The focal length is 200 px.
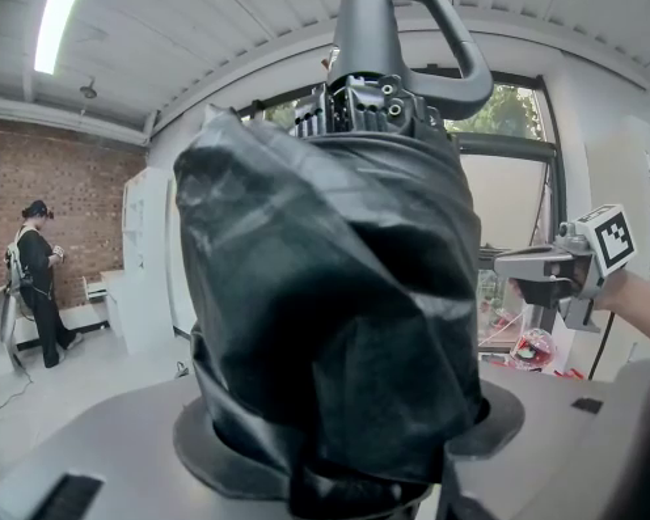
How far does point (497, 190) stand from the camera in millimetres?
1041

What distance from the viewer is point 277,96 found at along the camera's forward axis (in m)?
1.639

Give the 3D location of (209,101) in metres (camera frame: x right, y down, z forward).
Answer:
(-1.314, -1.686, 1.680)

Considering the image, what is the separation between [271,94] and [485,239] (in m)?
2.332

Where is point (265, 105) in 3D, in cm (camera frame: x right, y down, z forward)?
(-66.4, -158.5, 172.9)

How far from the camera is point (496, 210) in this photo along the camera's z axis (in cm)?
108.3

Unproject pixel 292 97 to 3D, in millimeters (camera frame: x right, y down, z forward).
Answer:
(-356, -1554, 1594)

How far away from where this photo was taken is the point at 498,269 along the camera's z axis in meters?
0.207

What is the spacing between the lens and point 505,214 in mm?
1066

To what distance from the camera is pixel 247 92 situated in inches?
62.01

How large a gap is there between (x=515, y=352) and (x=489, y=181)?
1189mm

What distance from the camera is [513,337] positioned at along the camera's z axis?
1001mm

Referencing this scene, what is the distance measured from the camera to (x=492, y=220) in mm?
1116

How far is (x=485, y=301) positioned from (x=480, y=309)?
0.077 m

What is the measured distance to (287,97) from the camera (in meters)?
1.612

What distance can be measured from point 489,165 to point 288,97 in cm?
186.4
